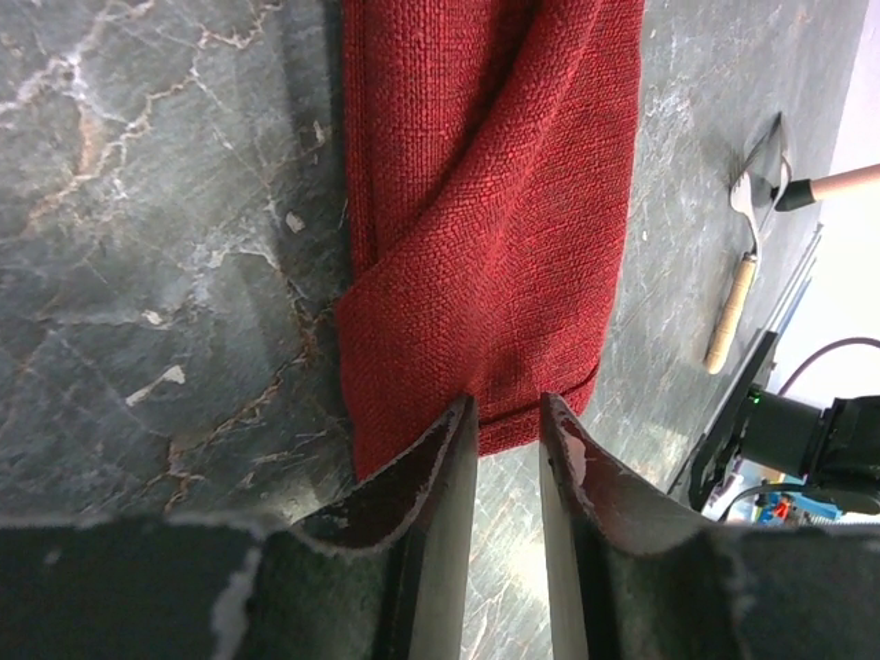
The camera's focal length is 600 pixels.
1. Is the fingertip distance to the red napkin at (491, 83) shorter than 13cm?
yep
